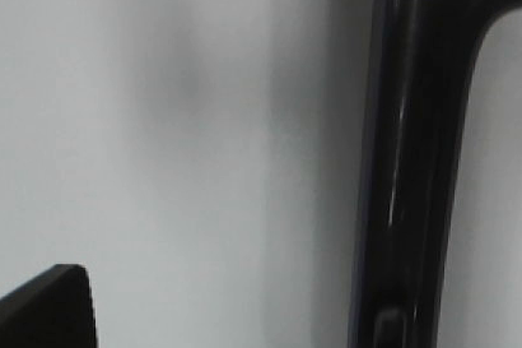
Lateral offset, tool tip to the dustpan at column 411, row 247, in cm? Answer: right: 2.7 cm
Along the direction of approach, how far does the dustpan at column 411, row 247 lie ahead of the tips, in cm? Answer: 9.2 cm
